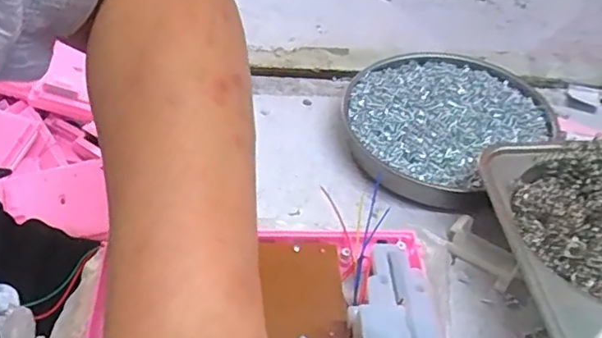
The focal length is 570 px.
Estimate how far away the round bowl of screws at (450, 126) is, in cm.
39.6
